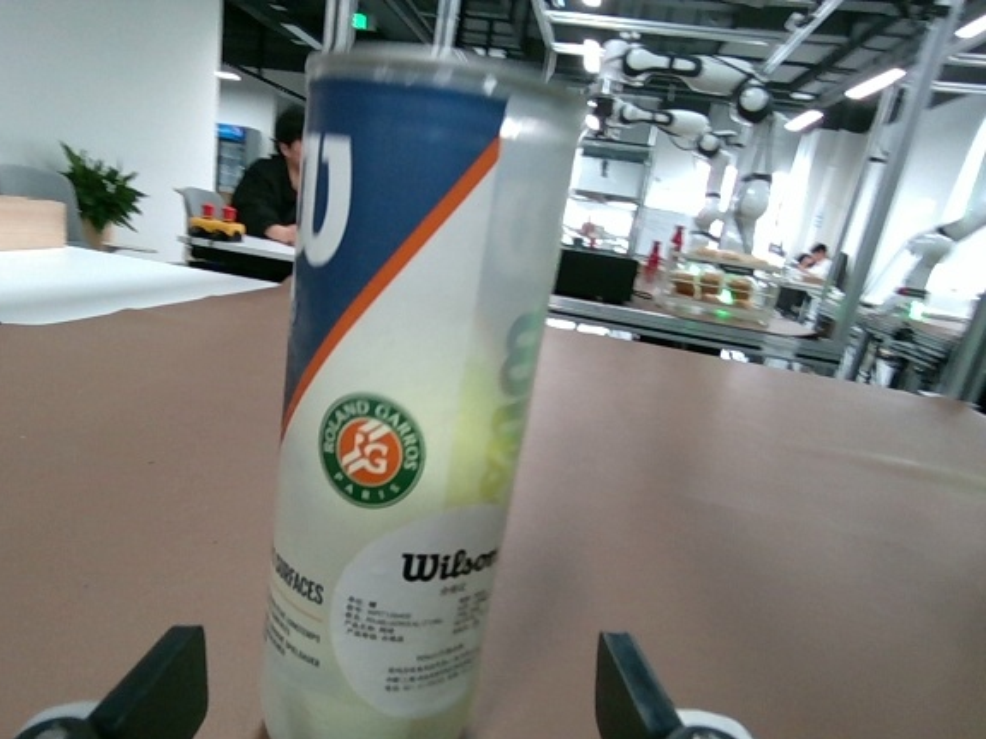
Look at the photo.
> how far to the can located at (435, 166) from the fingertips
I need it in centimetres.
~11.9 centimetres
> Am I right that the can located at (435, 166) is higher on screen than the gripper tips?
yes
